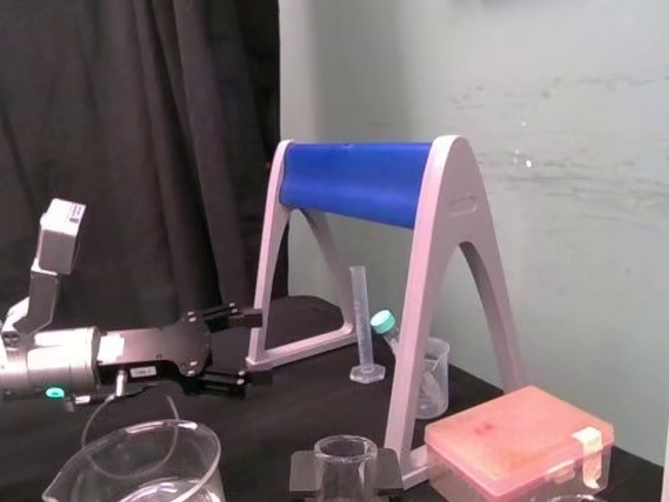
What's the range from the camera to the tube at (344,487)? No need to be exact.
It's roughly 0.15m from the lens.

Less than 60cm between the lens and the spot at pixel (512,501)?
yes

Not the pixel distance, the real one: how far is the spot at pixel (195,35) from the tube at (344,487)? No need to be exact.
Around 0.94m.

